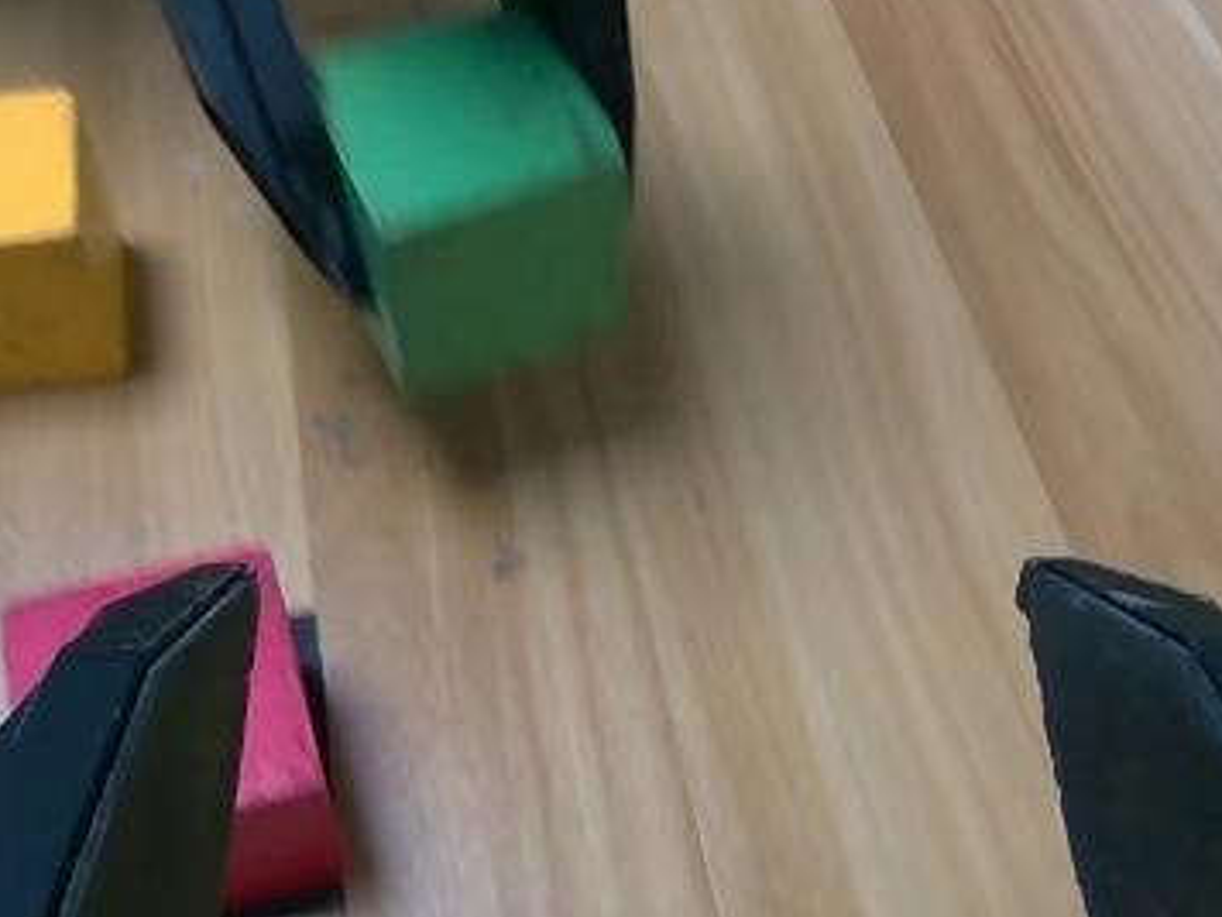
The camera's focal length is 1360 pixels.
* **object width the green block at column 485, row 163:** 4 cm.
